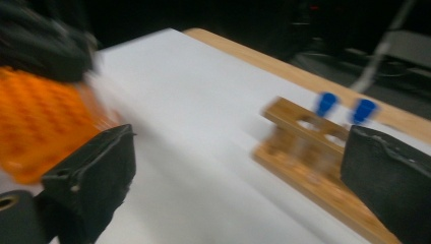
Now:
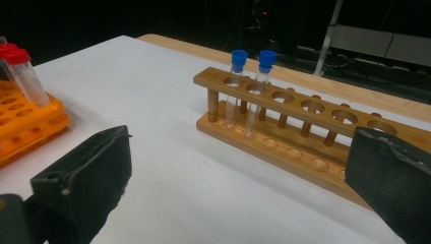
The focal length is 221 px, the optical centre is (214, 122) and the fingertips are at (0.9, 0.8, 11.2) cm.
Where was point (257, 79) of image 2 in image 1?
[344, 128]
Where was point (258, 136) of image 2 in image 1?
[326, 184]
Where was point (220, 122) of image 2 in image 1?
[279, 156]
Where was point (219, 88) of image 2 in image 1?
[290, 128]
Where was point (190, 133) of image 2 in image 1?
[244, 162]
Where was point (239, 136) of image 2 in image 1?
[301, 178]
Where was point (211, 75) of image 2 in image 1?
[284, 110]
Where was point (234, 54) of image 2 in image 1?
[323, 99]
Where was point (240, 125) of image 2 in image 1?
[304, 165]
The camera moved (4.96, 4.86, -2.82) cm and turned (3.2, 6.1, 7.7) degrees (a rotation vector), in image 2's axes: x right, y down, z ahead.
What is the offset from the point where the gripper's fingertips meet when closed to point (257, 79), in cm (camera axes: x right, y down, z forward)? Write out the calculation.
Match in image 1: (344, 128)
Lens distortion: small
Corrected for the turn = (344, 128) rotated by (-3.2, -6.1, -7.7) degrees = (315, 125)
Parallax in x = 315 - 257 = 58 px
Pixels from centre = 315 - 214 = 101 px
Depth = (focal length * move right - pixels from centre * move ahead) / parallax = (221 * 4.96 - 101 * (-2.82)) / 58 = (1096.16 - (-284.82)) / 58 = 1380.98 / 58 = 23.8 cm
Right of the camera = (x - centre x) * depth / focal length = (257 - 214) * 23.8 / 221 = 4.6 cm
Down from the camera = (y - centre y) * depth / focal length = (79 - 122) * 23.8 / 221 = -4.6 cm
From the fingertips = (right, down, depth) - fingertips = (4.6, -4.6, 23.8) - (0.9, 0.8, 11.2) = (3.7, -5.4, 12.6) cm
Would closing now pinch that exact spot? no
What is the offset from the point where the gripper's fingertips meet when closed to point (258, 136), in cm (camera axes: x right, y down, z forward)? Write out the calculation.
Match in image 1: (326, 184)
Lens distortion: small
Corrected for the turn = (326, 184) rotated by (-3.2, -6.1, -7.7) degrees = (307, 181)
Parallax in x = 307 - 258 = 49 px
Pixels from centre = 307 - 214 = 93 px
Depth = (focal length * move right - pixels from centre * move ahead) / parallax = (221 * 4.96 - 93 * (-2.82)) / 49 = (1096.16 - (-262.26)) / 49 = 1358.42 / 49 = 27.7 cm
Right of the camera = (x - centre x) * depth / focal length = (258 - 214) * 27.7 / 221 = 5.5 cm
Down from the camera = (y - centre y) * depth / focal length = (136 - 122) * 27.7 / 221 = 1.8 cm
From the fingertips = (right, down, depth) - fingertips = (5.5, 1.8, 27.7) - (0.9, 0.8, 11.2) = (4.6, 1.0, 16.5) cm
Would closing now pinch that exact spot? no
